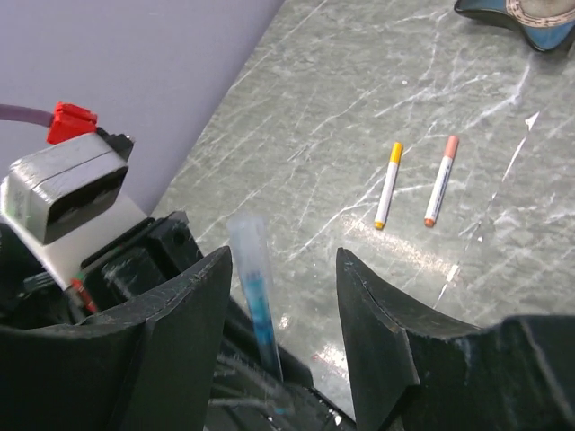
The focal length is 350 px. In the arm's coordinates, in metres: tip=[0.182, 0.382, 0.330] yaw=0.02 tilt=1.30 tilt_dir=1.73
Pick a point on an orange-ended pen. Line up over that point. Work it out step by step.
Orange-ended pen: at (434, 206)
Where the gripper would land: (413, 322)
Gap right in the image ~ 0.044 m
Gap up in the image ~ 0.135 m
Image right, in the arm's axes = (cos(yaw), sin(yaw)) = (cos(0.02), sin(0.02)) = (1.000, 0.020)
Image up, in the arm's axes = (-sin(yaw), cos(yaw)) = (-0.020, 1.000)
Move = gap right * image right + gap up * image up = 0.044 * (1.000, 0.020) + 0.135 * (-0.020, 1.000) = (0.041, 0.136) m
Target = tip + move = (0.182, 0.382) + (0.041, 0.136) = (0.223, 0.518) m
Distance to move = sqrt(0.041**2 + 0.136**2) = 0.142 m
Lined up before moving (within 0.02 m)? 0.142 >= 0.02, so no
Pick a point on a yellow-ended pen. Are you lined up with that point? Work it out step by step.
Yellow-ended pen: at (396, 153)
Where the gripper would land: (413, 322)
Gap right in the image ~ 0.006 m (as if seen from straight overhead; perspective puts the point's pixel left of the landing spot)
Gap up in the image ~ 0.221 m
Image right, in the arm's axes = (cos(yaw), sin(yaw)) = (cos(0.02), sin(0.02)) = (1.000, 0.020)
Image up, in the arm's axes = (-sin(yaw), cos(yaw)) = (-0.020, 1.000)
Move = gap right * image right + gap up * image up = 0.006 * (1.000, 0.020) + 0.221 * (-0.020, 1.000) = (0.002, 0.221) m
Target = tip + move = (0.182, 0.382) + (0.002, 0.221) = (0.184, 0.603) m
Distance to move = sqrt(0.002**2 + 0.221**2) = 0.221 m
Lined up (within 0.02 m)? 0.221 >= 0.02, so no
